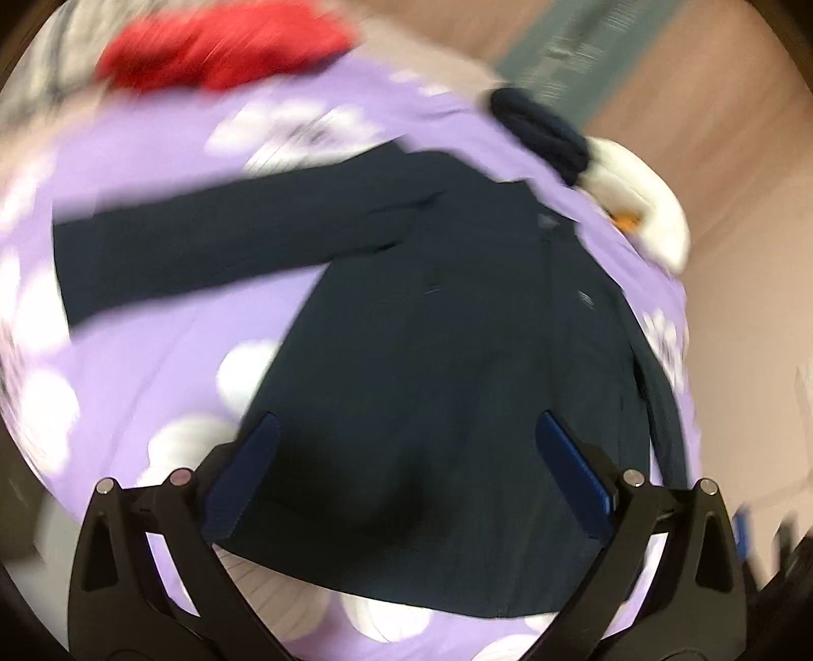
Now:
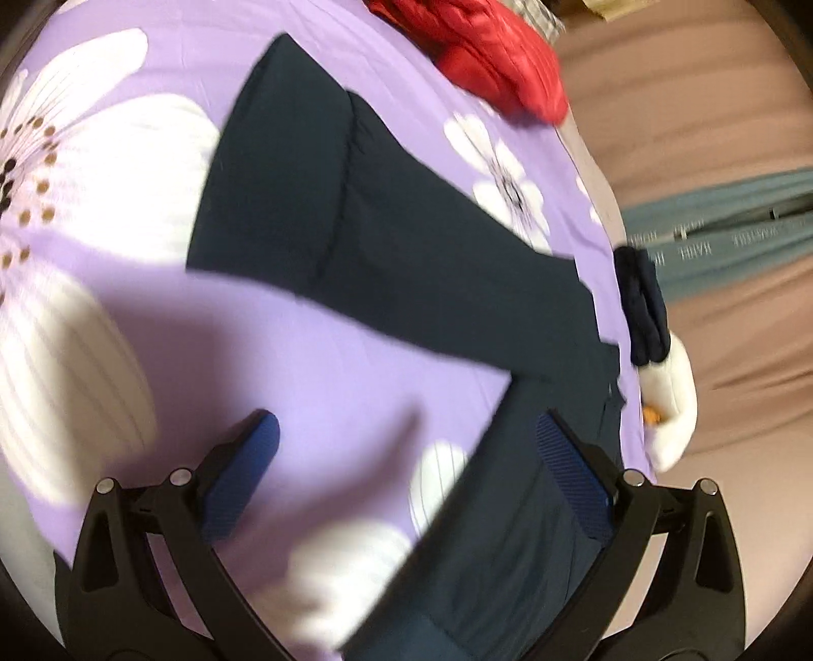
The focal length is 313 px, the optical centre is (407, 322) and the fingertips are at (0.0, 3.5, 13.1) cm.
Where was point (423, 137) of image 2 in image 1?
[177, 170]
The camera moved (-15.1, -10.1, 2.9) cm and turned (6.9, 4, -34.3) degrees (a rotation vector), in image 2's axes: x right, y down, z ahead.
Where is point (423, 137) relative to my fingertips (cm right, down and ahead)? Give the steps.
Same point in image 1: (177, 170)
Lens distortion: too large to triangulate
Depth: about 24.1 cm
Right of the camera: about 1.4 cm
Down from the camera: about -16.3 cm
From the fingertips = (right, down, depth) - fingertips = (1.4, -16.3, 24.1) - (0.0, 3.5, 13.1) = (1.4, -19.8, 11.0) cm
Between the fingers? no
